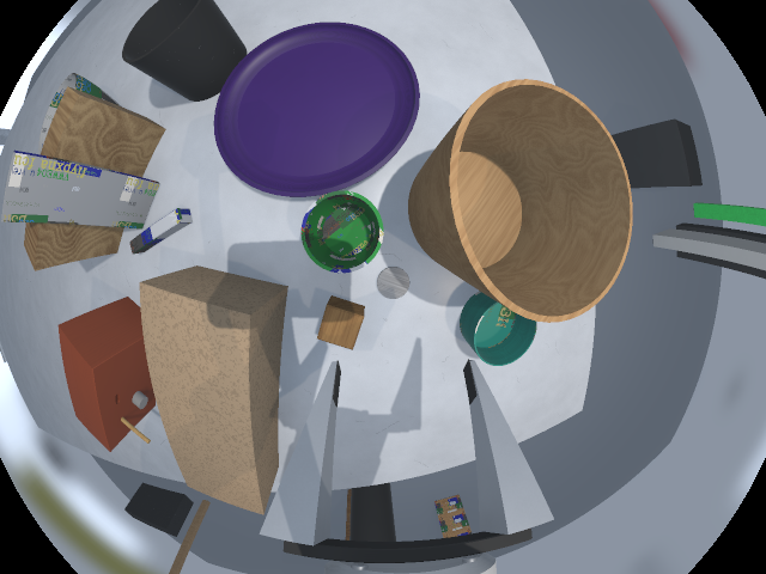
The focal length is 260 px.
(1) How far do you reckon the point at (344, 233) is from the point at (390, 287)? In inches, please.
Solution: 2.1 inches
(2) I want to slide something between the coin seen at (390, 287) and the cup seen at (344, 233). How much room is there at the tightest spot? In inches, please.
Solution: 0.8 inches
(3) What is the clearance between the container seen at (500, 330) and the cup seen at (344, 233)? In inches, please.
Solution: 3.3 inches
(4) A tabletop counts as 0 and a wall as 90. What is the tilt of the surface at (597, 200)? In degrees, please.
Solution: 89°
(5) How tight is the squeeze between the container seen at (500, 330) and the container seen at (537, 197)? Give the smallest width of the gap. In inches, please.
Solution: 0.5 inches
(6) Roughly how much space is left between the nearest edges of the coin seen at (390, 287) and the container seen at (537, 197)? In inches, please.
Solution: 0.8 inches
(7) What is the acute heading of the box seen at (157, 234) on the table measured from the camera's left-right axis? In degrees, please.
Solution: 17°
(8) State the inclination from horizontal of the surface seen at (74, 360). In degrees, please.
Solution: 0°
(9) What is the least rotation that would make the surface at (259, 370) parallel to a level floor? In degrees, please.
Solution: 90°
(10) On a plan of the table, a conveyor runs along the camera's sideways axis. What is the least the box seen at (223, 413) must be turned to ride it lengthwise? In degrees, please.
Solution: 77°
